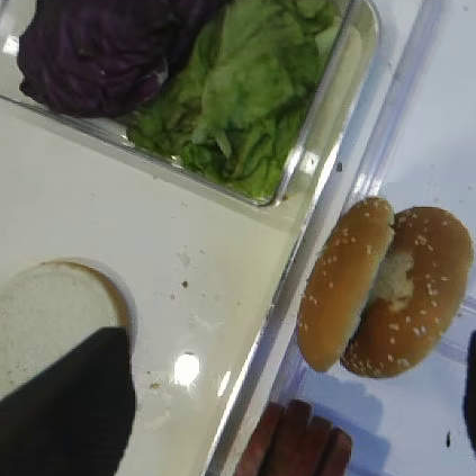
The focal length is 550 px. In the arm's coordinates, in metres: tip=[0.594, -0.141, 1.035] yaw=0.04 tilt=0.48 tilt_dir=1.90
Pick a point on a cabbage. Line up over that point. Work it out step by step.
Cabbage: at (110, 30)
Where the gripper would land: (338, 315)
Offset right in the image ≈ -0.128 m
Offset up in the image ≈ 0.149 m
Image right, in the arm's axes = (cos(yaw), sin(yaw)) = (cos(0.04), sin(0.04)) = (0.999, 0.040)
Image up, in the arm's axes = (-sin(yaw), cos(yaw)) = (-0.040, 0.999)
Move = offset right × image right + offset up × image up = -0.128 × (0.999, 0.040) + 0.149 × (-0.040, 0.999) = (-0.134, 0.144) m
Goal = tip + move = (0.594, -0.141) + (-0.134, 0.144) = (0.460, 0.003) m
Distance to move = √((-0.134)² + 0.144²) = 0.197 m
Lined up before the move (within 0.02 m)? 0.197 ≥ 0.02, so no
